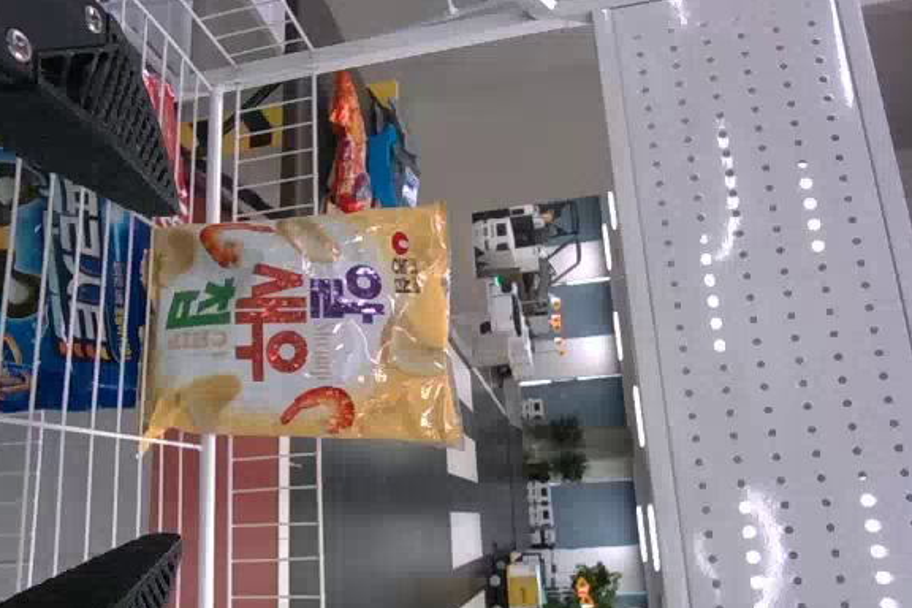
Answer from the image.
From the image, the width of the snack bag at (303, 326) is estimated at 20.5 centimeters.
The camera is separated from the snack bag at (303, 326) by 42.7 centimeters.
